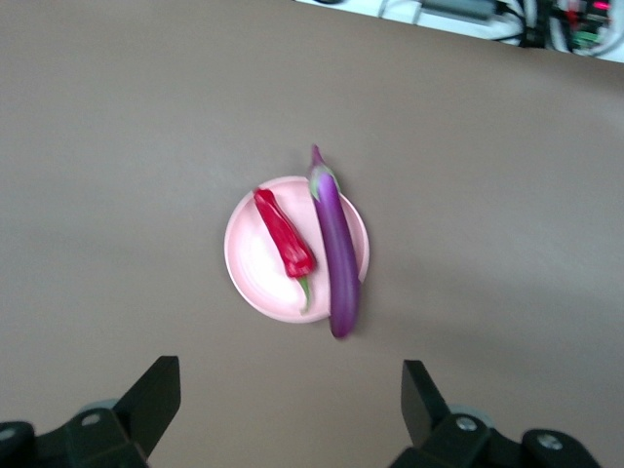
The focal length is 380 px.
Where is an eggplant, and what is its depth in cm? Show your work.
Location: (336, 245)
Edge pixels: (325, 165), (349, 332)
Apparent size = sqrt((349 - 325)^2 + (332 - 165)^2) = 169 px
True size: about 22.0 cm
Depth = focal length * true size / apparent size = 380 * 22.0 / 169 = 49.5 cm
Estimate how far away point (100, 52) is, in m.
0.56
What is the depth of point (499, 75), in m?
0.52
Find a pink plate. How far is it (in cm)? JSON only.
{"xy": [258, 278], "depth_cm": 54.7}
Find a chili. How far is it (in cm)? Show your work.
Location: (282, 235)
Edge pixels: (266, 189), (309, 287)
Apparent size = sqrt((309 - 266)^2 + (287 - 189)^2) = 107 px
True size: about 14.7 cm
Depth = focal length * true size / apparent size = 380 * 14.7 / 107 = 52.2 cm
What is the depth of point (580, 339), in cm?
52.3
